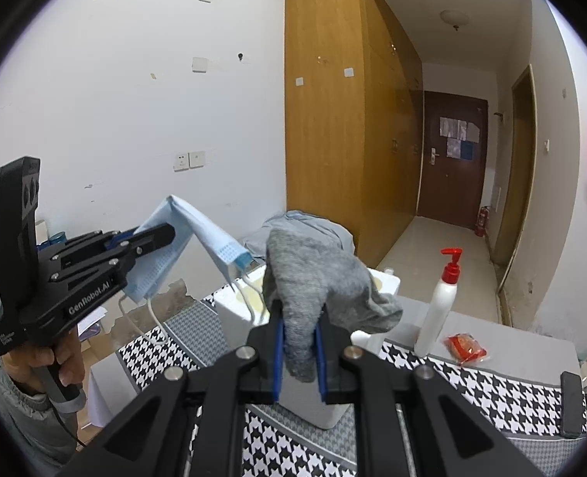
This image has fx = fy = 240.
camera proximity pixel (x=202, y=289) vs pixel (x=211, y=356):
pixel (x=211, y=356)
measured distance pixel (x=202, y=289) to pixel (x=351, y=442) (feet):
4
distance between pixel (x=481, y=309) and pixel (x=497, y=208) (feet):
5
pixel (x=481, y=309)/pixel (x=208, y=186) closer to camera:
pixel (x=208, y=186)
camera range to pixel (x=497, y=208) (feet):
7
